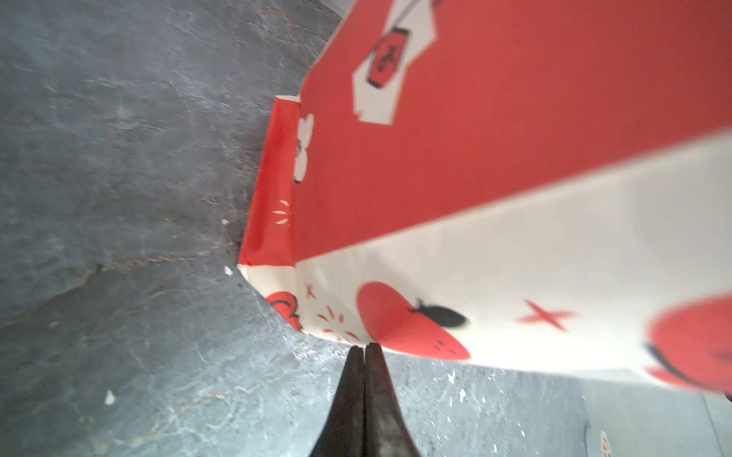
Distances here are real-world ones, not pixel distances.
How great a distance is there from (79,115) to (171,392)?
115mm

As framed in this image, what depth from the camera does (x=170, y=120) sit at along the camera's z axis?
130 millimetres

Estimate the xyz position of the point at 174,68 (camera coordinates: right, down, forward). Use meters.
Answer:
(-0.102, -0.074, 0.136)

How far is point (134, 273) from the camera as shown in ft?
0.354

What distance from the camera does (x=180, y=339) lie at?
0.373 feet

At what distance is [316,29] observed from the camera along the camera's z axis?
8.63 inches

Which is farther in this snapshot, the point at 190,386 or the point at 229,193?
the point at 229,193

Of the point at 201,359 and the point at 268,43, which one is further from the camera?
the point at 268,43

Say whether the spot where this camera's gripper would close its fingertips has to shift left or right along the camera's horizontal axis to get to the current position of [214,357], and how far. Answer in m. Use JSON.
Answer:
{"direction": "left", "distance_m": 0.070}

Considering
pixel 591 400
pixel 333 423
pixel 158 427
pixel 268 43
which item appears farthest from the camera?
pixel 591 400

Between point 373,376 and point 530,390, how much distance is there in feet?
1.350

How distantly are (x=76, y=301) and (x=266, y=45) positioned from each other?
0.170 metres

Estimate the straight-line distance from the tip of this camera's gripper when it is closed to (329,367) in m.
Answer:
0.078

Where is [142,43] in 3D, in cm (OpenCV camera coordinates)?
(-11.2, -8.1, 12.8)

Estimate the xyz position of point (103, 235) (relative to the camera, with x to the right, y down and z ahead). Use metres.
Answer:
(-0.107, 0.008, 0.104)

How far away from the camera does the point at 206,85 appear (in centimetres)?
14.6

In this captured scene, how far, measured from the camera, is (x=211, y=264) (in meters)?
0.128

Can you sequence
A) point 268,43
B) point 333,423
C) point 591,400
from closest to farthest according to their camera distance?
point 333,423, point 268,43, point 591,400

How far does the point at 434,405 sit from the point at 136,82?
0.936ft

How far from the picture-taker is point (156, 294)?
11.1 centimetres

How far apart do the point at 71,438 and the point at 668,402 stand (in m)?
0.879

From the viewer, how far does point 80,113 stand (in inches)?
4.23

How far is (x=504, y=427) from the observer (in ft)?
0.945

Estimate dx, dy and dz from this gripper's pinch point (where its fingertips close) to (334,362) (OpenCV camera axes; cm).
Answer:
(-1.9, 3.6, 6.8)

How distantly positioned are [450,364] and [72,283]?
0.267 metres

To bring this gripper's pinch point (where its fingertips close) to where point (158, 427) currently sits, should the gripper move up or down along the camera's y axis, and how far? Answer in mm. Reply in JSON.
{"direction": "down", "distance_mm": 28}

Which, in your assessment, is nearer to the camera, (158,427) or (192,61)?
(158,427)
